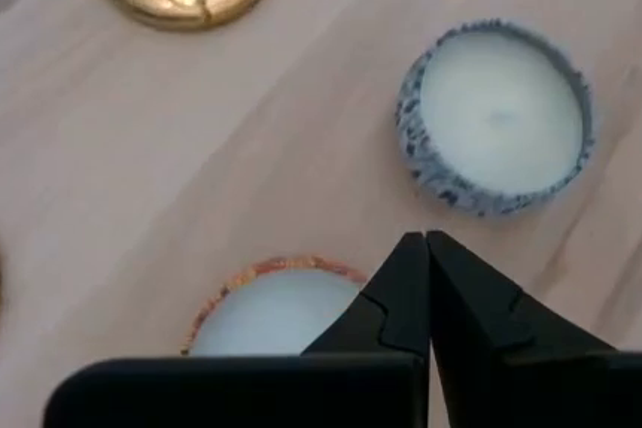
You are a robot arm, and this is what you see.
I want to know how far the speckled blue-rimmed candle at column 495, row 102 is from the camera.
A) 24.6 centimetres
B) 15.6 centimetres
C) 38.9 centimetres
B
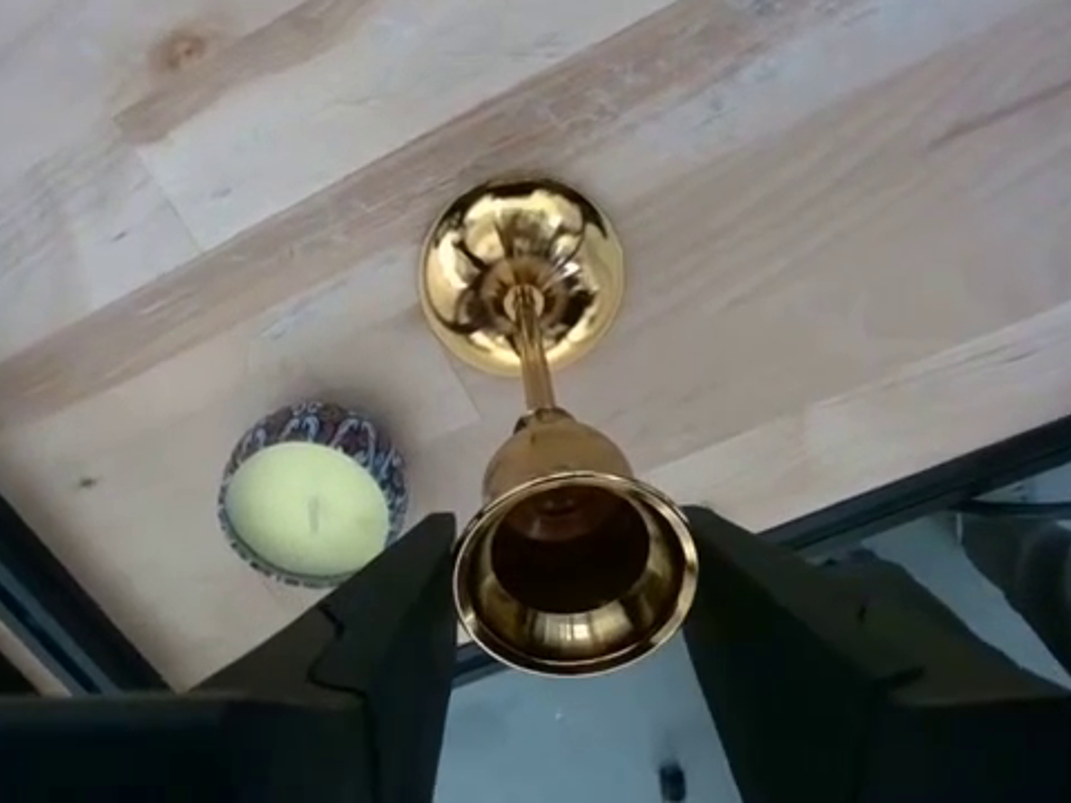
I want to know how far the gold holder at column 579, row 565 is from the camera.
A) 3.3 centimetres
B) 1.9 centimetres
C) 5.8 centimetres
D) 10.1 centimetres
D
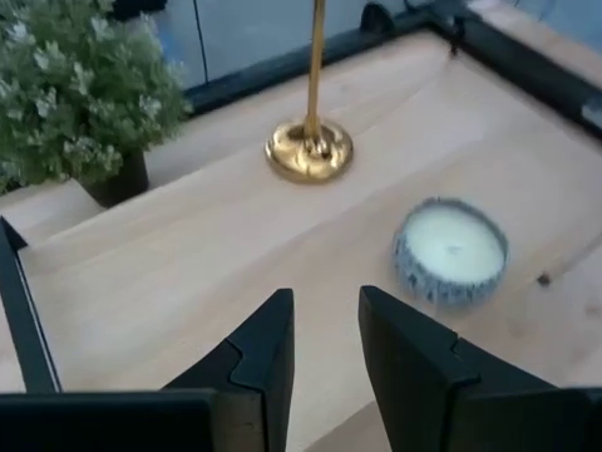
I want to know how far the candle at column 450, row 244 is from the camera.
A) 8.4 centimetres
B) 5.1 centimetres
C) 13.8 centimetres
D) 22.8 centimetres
D
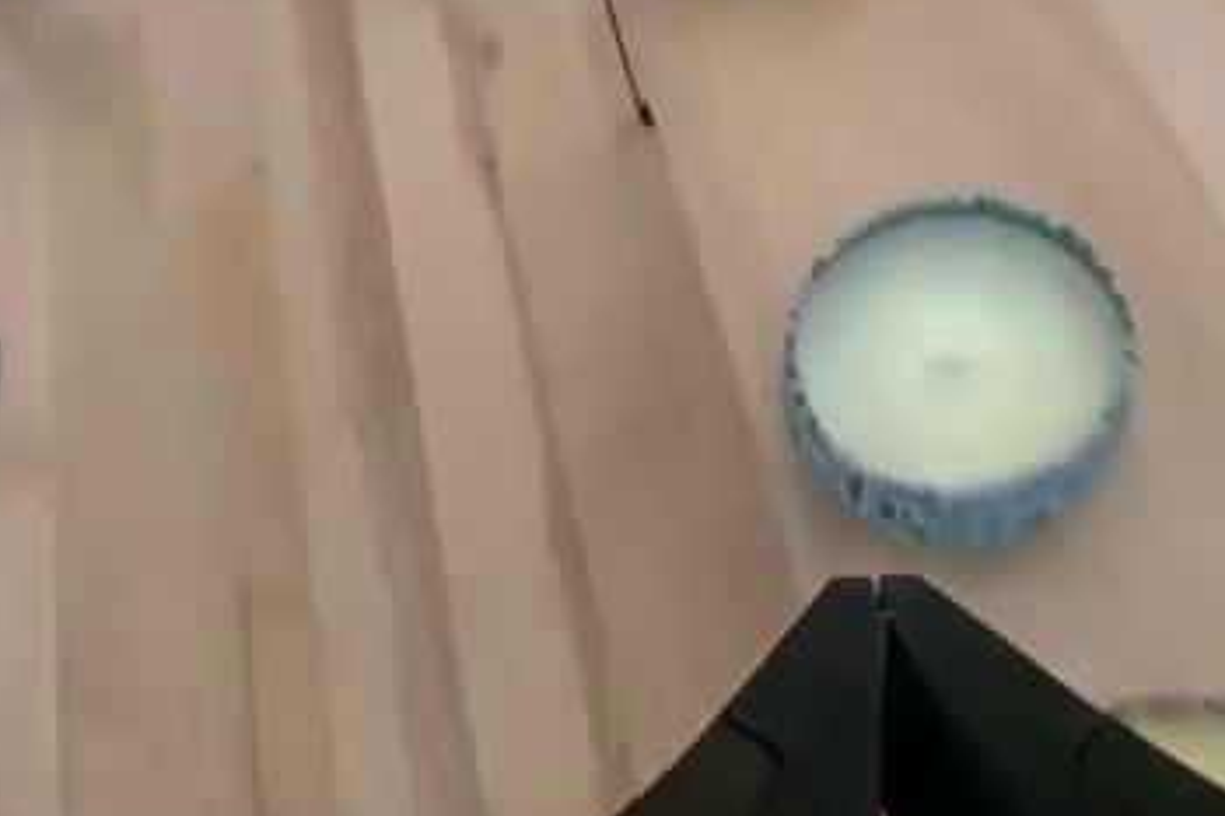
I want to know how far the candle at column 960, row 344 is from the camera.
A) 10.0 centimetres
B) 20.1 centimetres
B
